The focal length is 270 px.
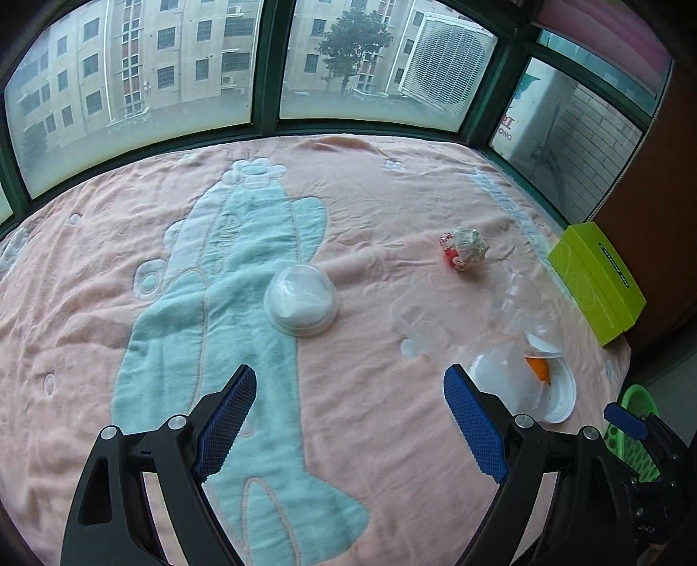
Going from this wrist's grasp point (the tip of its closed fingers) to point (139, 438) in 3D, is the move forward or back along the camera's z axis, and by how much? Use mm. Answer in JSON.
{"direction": "back", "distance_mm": 71}

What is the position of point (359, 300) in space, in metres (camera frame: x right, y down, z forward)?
(0.011, 0.004, 0.269)

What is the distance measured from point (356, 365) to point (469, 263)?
186 millimetres

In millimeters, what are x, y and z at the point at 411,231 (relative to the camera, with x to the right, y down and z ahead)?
(86, -88, 350)

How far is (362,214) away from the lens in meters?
0.35

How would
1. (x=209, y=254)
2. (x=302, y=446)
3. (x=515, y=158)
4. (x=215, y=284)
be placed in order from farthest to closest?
(x=515, y=158)
(x=209, y=254)
(x=215, y=284)
(x=302, y=446)

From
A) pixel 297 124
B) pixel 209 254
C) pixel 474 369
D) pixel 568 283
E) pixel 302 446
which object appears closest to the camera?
pixel 302 446

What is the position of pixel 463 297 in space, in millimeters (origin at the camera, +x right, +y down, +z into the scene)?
(138, 1, 302)

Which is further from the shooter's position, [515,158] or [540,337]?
[515,158]

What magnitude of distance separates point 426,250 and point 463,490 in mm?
280

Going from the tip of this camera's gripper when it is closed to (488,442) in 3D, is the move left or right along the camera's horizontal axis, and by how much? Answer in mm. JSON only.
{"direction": "right", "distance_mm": 45}

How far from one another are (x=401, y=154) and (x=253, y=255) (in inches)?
15.80

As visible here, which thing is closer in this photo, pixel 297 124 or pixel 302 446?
pixel 302 446

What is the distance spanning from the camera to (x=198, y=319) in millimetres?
221

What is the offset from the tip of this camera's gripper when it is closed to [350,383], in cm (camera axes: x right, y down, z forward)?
(0.2, 3.9, 8.9)

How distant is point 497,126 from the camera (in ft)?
2.08

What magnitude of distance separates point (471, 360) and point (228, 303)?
24.9cm

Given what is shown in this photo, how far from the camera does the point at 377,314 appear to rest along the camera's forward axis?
265 mm

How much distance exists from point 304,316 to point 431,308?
0.14 m

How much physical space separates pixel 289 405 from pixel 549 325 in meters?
0.27

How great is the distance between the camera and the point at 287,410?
0.20m

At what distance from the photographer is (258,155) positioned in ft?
1.31

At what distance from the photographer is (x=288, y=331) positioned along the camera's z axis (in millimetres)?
235

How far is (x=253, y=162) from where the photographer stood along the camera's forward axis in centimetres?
38.4

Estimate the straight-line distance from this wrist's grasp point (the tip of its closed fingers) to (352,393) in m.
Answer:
0.10

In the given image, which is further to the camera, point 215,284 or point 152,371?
point 215,284

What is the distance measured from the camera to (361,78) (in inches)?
17.79
